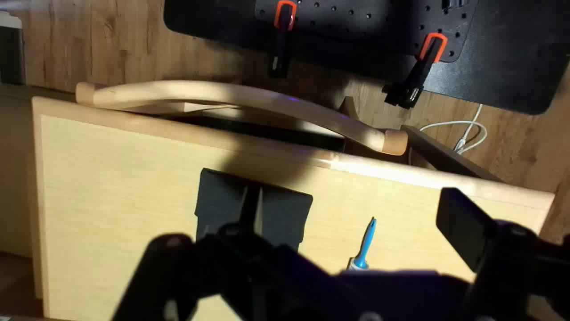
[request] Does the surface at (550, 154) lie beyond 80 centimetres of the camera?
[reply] Yep.
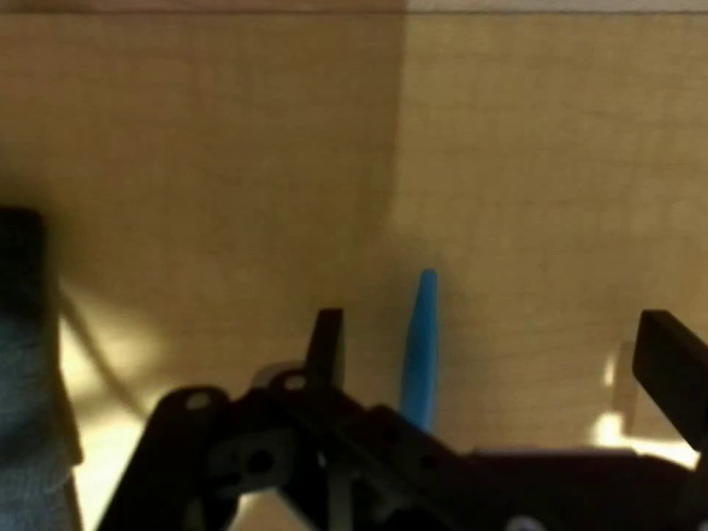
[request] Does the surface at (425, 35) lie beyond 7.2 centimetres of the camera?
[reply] Yep.
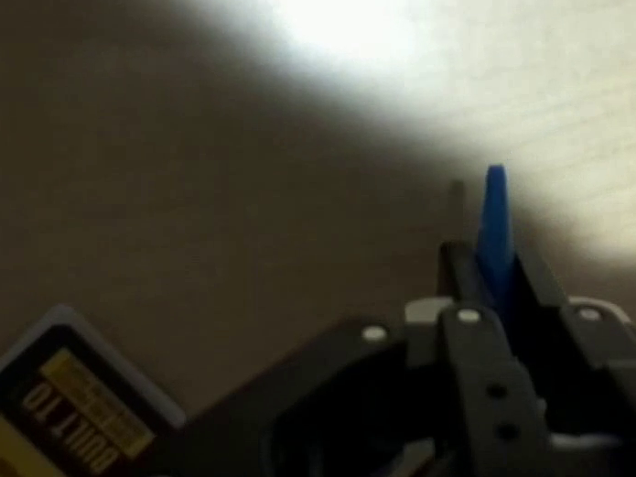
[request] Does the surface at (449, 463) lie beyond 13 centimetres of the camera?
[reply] Nope.
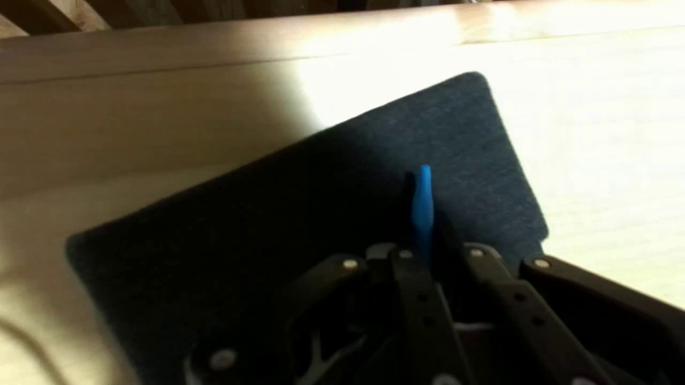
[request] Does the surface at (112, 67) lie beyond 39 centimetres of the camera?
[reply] Nope.
